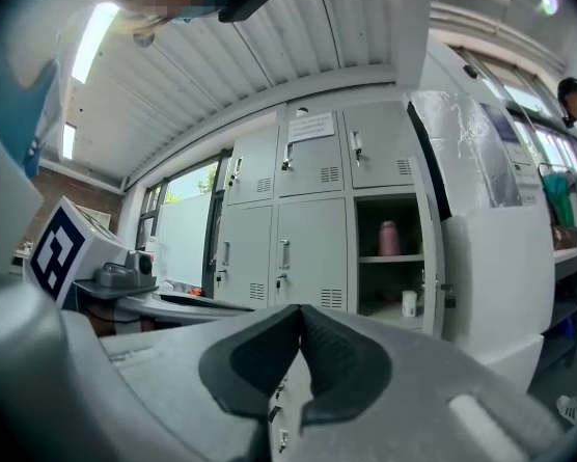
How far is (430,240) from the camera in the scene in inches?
9.10

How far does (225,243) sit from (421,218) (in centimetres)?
72.7

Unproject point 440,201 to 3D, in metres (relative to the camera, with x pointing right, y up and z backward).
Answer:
(0.560, 0.105, -0.426)

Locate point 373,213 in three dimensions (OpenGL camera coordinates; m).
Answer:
(0.400, 0.083, -0.678)

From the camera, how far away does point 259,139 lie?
764mm

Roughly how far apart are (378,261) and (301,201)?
359 mm

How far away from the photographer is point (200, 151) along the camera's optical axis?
2.068m

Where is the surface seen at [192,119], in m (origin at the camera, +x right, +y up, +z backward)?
(-1.384, 1.543, -1.761)

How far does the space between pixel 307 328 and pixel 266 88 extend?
84.45 inches

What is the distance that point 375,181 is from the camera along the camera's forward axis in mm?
496

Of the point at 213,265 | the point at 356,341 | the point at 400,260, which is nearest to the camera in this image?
the point at 356,341

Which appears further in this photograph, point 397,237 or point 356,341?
point 397,237

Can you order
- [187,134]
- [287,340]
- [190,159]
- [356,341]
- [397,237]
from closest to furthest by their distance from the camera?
[356,341], [287,340], [397,237], [187,134], [190,159]

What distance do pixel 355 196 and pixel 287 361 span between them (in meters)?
0.533

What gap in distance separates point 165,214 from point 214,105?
2.002 meters

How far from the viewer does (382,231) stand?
54.7 cm

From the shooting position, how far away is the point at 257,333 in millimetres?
69

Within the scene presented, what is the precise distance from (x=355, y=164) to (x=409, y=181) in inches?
8.22

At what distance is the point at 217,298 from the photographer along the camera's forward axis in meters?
0.676

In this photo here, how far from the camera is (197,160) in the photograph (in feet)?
7.561

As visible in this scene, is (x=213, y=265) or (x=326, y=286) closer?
(x=326, y=286)

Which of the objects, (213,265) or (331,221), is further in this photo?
(213,265)

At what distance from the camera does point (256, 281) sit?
24.04 inches
